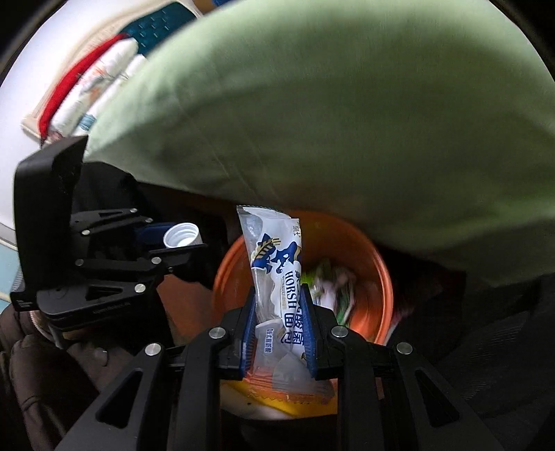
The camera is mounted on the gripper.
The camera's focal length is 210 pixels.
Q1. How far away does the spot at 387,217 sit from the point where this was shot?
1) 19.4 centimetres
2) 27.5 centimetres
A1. 1) 19.4 centimetres

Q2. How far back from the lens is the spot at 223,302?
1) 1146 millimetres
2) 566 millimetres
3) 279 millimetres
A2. 3) 279 millimetres

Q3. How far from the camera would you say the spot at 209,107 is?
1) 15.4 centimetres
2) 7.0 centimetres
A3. 1) 15.4 centimetres

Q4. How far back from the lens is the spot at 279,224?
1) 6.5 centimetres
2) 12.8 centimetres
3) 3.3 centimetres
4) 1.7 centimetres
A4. 2) 12.8 centimetres

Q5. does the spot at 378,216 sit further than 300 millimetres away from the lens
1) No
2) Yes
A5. 1) No

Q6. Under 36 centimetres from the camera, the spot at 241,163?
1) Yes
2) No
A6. 1) Yes

